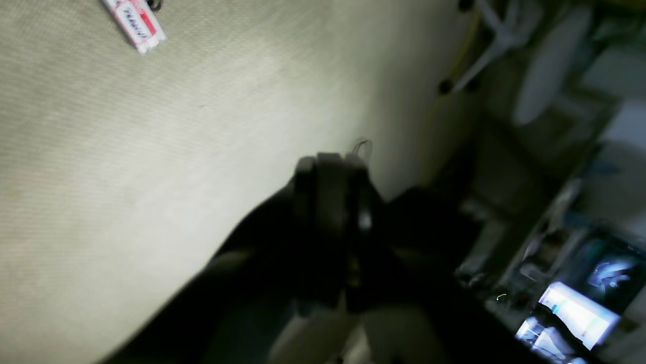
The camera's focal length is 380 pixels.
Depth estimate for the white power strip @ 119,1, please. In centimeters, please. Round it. About 71 cm.
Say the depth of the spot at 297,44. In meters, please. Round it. Looks like 1.08 m.
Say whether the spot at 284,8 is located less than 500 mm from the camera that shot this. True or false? False
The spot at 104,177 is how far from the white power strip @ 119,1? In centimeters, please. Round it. Roughly 37 cm.
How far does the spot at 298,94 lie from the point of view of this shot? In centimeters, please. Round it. About 117 cm.
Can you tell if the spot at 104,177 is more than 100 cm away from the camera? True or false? False
